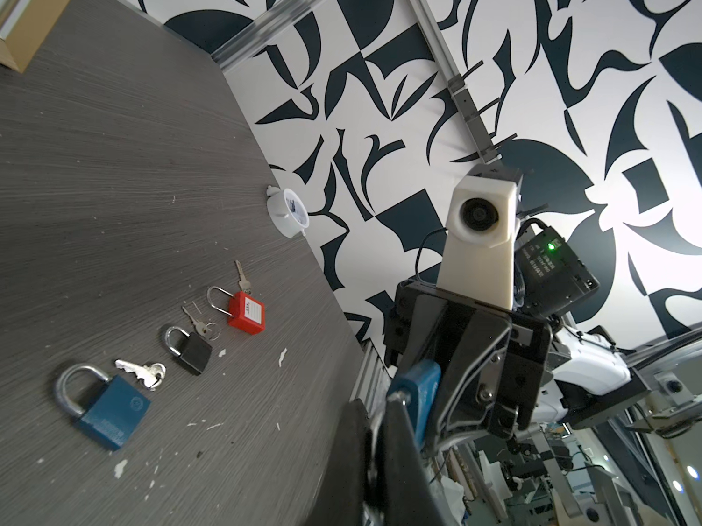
1. In 'the red padlock at (x=245, y=312) is ___ the camera than the larger blue padlock at (x=110, y=408)', which phrase, farther from or closer to, would make the sentence right?
farther from
2. If the red padlock at (x=245, y=312) and the larger blue padlock at (x=110, y=408) were both pushed rightward across the camera's view, which of the larger blue padlock at (x=110, y=408) or the red padlock at (x=245, y=312) would be in the lead?
the red padlock
3. From the camera's view, to sweep the black padlock at (x=189, y=350) away from the gripper, do you sweep to the left?
yes
4. If the larger blue padlock at (x=110, y=408) and the red padlock at (x=245, y=312) were slid sideways until both sat on one line of sight from the camera, which would be hidden behind the other, the red padlock at (x=245, y=312) or the larger blue padlock at (x=110, y=408)?
the red padlock
5. Sliding the red padlock at (x=245, y=312) straight sideways in the image until it meets the silver key at (x=138, y=371), which direction would it travel: right or left?
left
